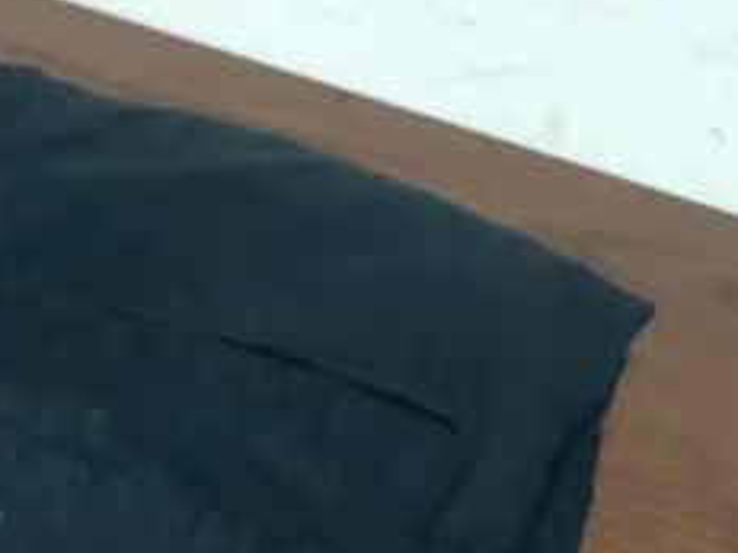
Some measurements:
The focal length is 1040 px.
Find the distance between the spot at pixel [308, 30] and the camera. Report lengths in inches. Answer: 24.1
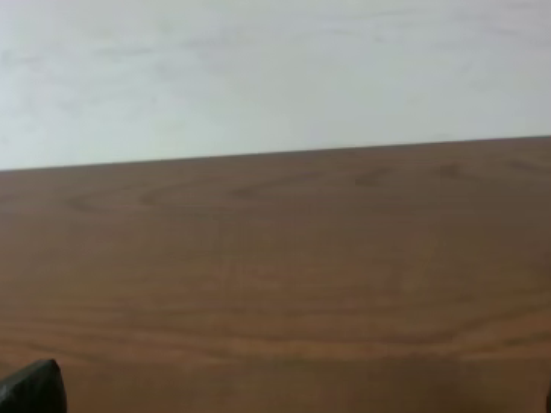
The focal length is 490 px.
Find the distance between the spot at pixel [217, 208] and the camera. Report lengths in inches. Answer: 20.1
